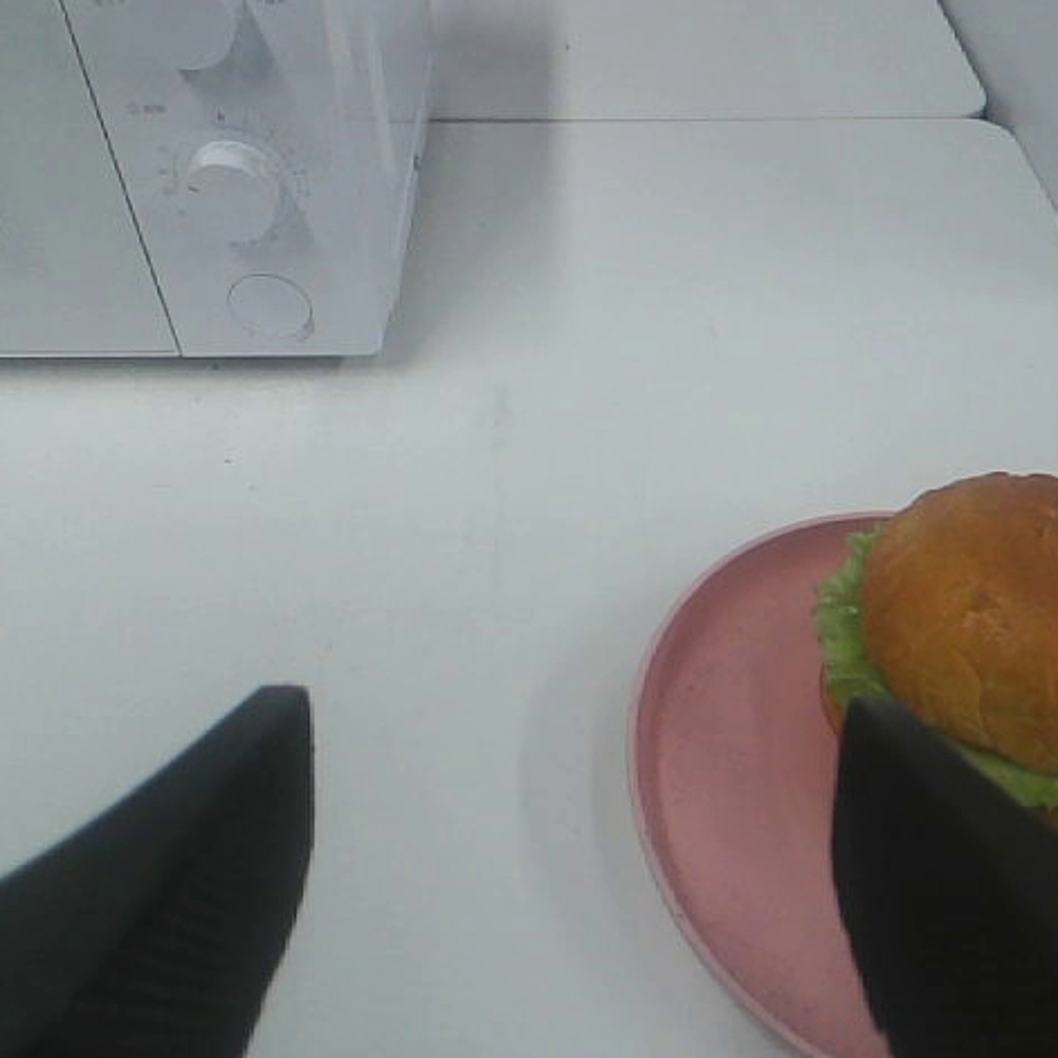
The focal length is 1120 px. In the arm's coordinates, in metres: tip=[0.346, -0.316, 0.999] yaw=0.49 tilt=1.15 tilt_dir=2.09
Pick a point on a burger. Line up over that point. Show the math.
Burger: at (1036, 632)
Going straight down, the gripper lands: below the image
Gap right in the image: about 0.115 m
Gap up in the image: about 0.118 m
Image right, in the arm's axes = (cos(yaw), sin(yaw)) = (cos(0.49), sin(0.49)) = (0.882, 0.471)
Image up, in the arm's axes = (-sin(yaw), cos(yaw)) = (-0.471, 0.882)
Move = gap right * image right + gap up * image up = 0.115 * (0.882, 0.471) + 0.118 * (-0.471, 0.882) = (0.046, 0.158) m
Target = tip + move = (0.346, -0.316) + (0.046, 0.158) = (0.392, -0.158) m
Distance to move = sqrt(0.046^2 + 0.158^2) = 0.165 m
Lined up already (within 0.02 m)? 0.165 >= 0.02, so no
